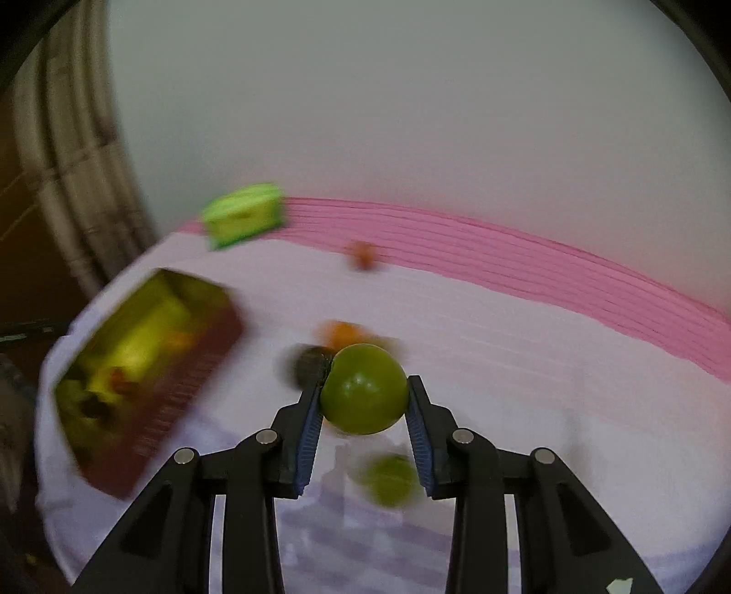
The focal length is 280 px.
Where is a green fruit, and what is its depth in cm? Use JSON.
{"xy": [364, 396], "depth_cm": 10.1}
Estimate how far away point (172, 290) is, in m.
0.324
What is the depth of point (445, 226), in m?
0.386
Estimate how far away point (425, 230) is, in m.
0.381
